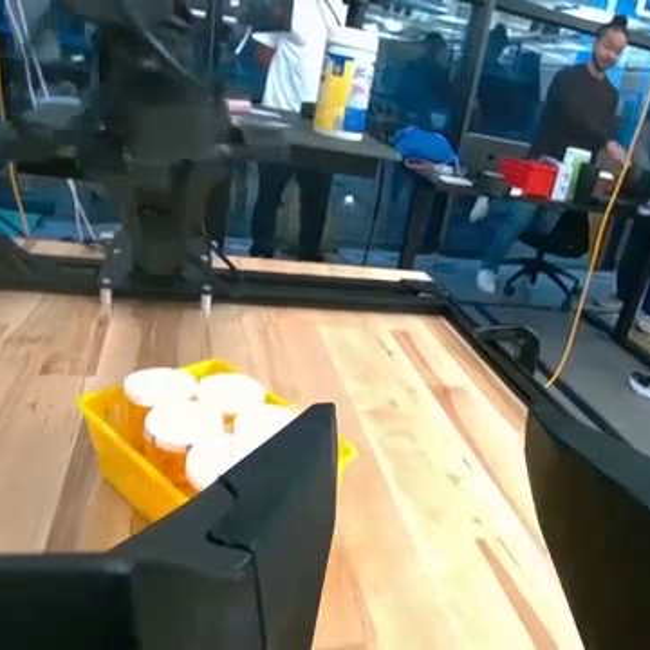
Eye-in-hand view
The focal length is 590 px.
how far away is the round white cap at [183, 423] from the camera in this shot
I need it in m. Approximately 0.348 m.
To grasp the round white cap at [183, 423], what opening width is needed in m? Roughly 0.044 m.
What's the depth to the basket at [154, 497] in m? About 0.336 m from the camera.
